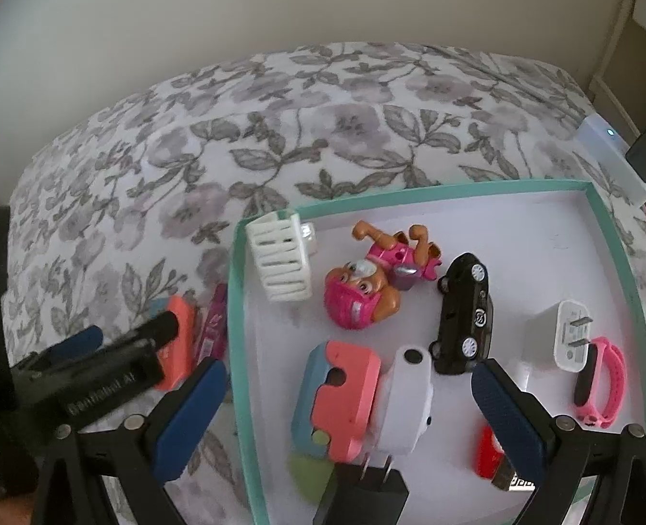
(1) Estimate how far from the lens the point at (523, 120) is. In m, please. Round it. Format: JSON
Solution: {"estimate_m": 0.23}
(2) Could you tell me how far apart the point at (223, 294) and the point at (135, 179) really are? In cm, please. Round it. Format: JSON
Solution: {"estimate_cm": 21}
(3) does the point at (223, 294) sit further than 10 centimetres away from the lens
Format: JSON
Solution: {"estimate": true}
